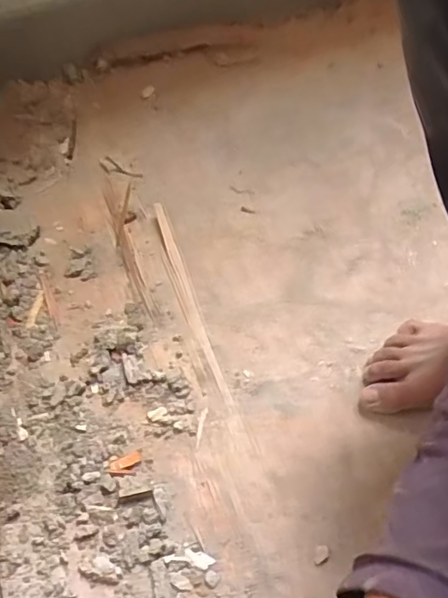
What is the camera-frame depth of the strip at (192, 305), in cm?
60.0
